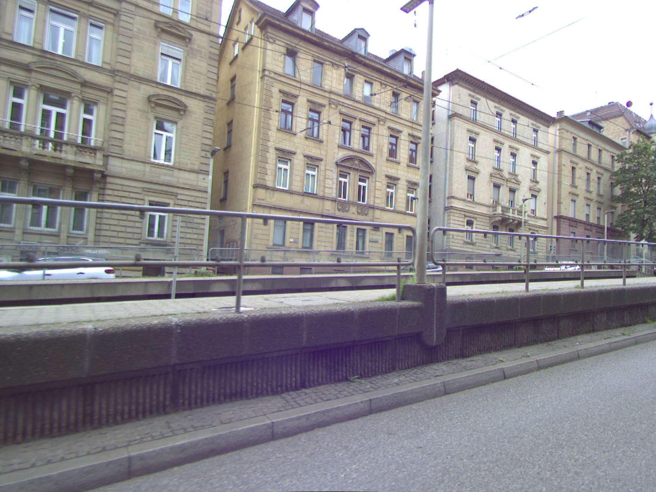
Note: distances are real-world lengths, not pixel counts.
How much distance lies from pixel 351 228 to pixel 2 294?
68.0 ft

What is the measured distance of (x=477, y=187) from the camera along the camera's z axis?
116ft

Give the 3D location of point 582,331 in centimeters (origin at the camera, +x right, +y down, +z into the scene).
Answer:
(440, 141, 691)

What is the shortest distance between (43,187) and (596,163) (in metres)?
53.9

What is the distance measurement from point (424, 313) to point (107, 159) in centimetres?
1958

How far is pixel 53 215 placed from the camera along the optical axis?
1885 centimetres

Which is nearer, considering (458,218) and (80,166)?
(80,166)

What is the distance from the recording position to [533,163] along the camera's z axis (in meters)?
40.6

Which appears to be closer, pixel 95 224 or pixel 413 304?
pixel 413 304

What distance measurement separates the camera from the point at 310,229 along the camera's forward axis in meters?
26.0

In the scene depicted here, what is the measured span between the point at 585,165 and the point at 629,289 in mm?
46080

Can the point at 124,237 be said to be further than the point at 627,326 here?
Yes

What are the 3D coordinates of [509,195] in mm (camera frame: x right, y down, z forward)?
(17198, -4589, 38166)

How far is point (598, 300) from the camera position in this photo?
7283mm

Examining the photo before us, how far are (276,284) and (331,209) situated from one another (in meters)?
14.7

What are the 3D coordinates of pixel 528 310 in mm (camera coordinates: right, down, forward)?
(3005, 933, 5998)

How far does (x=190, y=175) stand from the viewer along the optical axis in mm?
21823

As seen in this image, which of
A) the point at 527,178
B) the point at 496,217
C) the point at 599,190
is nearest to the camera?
the point at 496,217

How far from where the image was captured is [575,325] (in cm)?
700

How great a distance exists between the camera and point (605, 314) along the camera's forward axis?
759 centimetres

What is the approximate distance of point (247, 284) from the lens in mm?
12059

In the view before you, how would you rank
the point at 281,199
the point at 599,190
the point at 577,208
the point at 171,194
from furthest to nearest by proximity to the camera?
the point at 599,190 > the point at 577,208 > the point at 281,199 > the point at 171,194

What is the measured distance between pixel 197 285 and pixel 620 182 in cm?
5014
